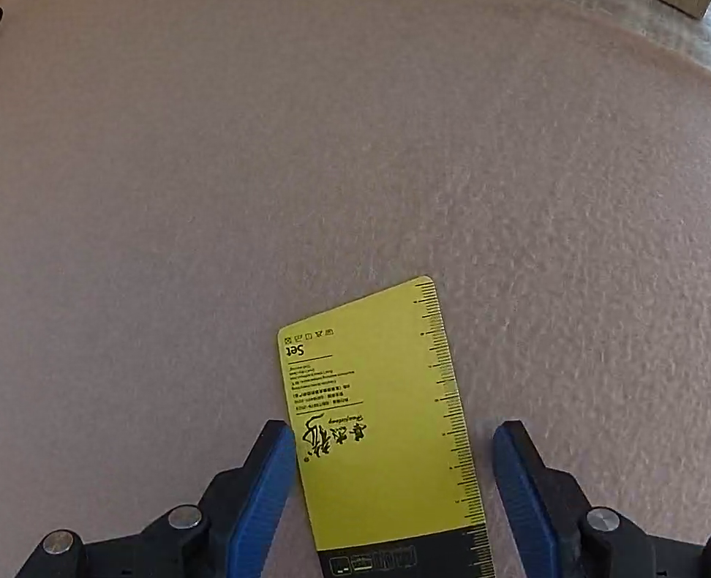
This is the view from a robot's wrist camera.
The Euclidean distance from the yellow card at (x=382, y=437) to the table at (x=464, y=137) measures 107 mm.
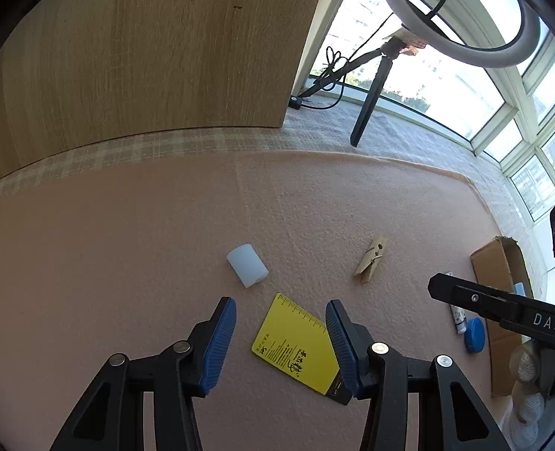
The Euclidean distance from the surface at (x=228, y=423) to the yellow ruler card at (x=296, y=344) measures 79 mm.
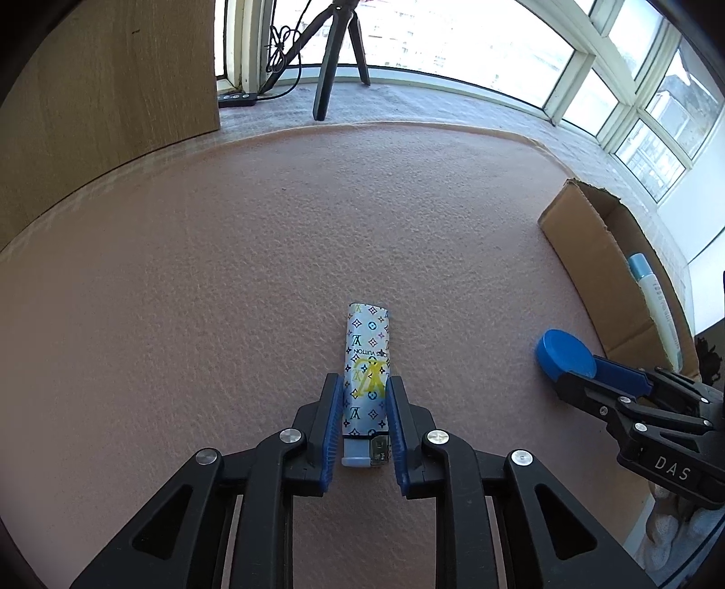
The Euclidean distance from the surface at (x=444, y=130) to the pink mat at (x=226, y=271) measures 321 mm.
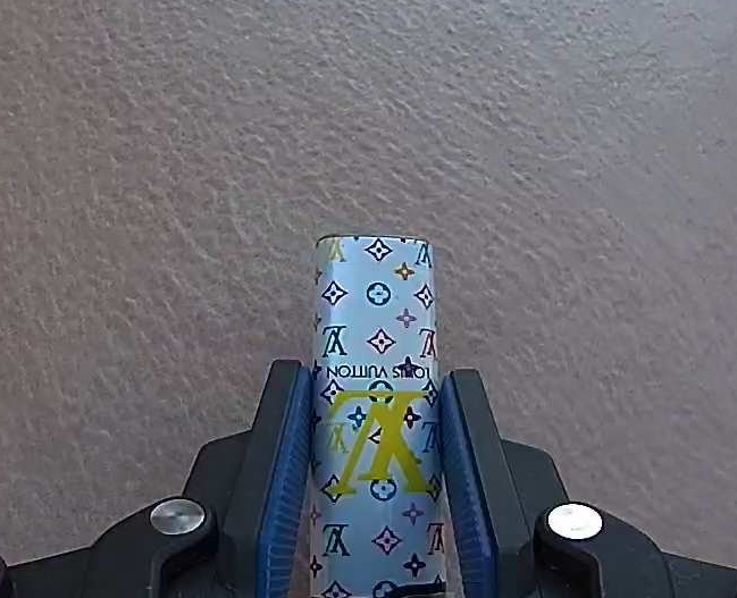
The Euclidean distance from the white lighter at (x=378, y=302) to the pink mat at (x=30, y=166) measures 88 mm.
